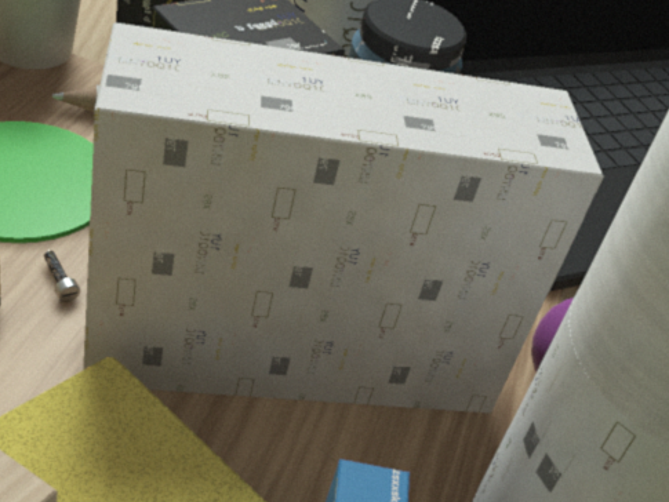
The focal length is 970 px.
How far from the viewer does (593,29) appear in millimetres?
760

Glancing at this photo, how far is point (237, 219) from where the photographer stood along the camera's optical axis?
0.393 metres

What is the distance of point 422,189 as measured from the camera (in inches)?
15.27

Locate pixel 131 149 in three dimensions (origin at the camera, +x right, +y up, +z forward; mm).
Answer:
(-75, 38, 367)

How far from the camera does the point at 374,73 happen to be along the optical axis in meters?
0.411

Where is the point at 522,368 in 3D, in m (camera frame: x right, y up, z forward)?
(0.101, -0.063, 0.518)

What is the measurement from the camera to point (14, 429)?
0.387 m

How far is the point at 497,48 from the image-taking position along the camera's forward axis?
72.4cm

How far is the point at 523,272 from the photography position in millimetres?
423

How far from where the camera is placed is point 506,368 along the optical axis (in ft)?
1.531

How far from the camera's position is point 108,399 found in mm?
407
